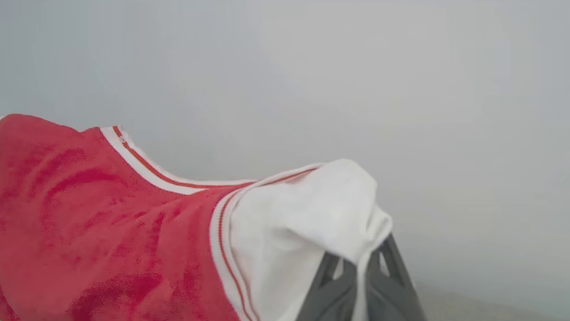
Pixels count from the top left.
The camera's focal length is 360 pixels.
Guess how far the pale wall seen at column 397, row 19 is from the lens. Answer: ~16.8 inches
Pixel column 526, row 184 is how far from the camera? Answer: ~18.2 inches
Identify whichever of pixel column 500, row 35 and pixel column 2, row 67 lies farther from the camera. Answer: pixel column 2, row 67
What depth would a depth sensor at the camera report for pixel column 539, row 173? Answer: ~17.5 inches
Find the depth of pixel column 397, row 133. Answer: ~20.3 inches
How far is the pale wall seen at column 397, row 19 away from pixel column 539, row 173? Answer: ~11.3 inches
What's the depth of pixel column 566, row 5 in this frame? Answer: ~13.1 inches
